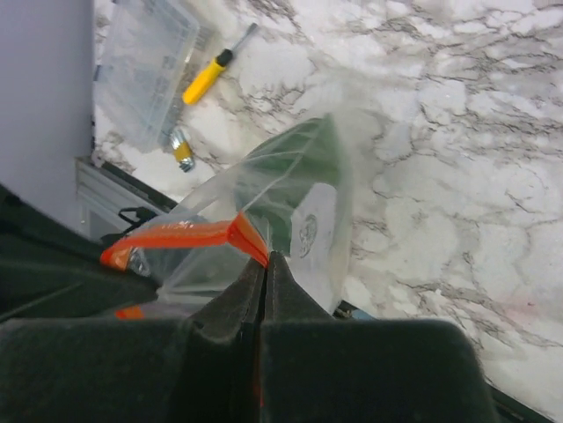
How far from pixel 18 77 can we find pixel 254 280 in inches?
25.13

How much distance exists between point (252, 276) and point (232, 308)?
26 mm

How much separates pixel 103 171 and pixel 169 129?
0.755 ft

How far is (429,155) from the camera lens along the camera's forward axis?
1.113 feet

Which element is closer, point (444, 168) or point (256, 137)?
point (444, 168)

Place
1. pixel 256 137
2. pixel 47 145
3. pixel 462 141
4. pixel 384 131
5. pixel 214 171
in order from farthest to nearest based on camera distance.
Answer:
1. pixel 47 145
2. pixel 214 171
3. pixel 256 137
4. pixel 384 131
5. pixel 462 141

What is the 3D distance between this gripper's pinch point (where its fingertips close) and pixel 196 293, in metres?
0.057

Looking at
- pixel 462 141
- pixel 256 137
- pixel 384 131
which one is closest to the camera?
pixel 462 141

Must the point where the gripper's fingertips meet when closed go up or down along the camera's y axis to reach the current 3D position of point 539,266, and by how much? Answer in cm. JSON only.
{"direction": "down", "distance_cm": 2.9}

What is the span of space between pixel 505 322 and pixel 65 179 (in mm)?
753

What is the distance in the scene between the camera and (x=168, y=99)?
470 millimetres

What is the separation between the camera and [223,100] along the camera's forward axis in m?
0.452

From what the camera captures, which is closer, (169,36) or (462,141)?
(462,141)

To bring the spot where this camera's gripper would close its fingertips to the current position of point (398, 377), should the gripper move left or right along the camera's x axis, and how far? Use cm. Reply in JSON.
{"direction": "right", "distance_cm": 1.6}

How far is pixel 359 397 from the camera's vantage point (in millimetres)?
29

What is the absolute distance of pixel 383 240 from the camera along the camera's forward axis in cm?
38.9

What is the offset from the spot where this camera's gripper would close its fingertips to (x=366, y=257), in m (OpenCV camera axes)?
(0.103, 0.032, 0.257)

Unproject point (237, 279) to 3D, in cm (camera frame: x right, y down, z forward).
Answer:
(-1.4, 2.1, 10.9)

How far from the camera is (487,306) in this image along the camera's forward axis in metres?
0.349

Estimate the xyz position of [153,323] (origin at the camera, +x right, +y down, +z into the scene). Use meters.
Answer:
(-0.013, 0.011, 0.034)

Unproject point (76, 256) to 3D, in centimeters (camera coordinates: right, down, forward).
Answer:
(-10.2, 2.1, 16.8)

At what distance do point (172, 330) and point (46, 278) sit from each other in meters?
0.167

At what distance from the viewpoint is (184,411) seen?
1.43 inches

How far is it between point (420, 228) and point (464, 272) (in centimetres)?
6.1

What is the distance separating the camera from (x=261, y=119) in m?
0.430

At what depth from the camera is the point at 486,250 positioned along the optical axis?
1.099ft

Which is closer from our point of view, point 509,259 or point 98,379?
point 98,379
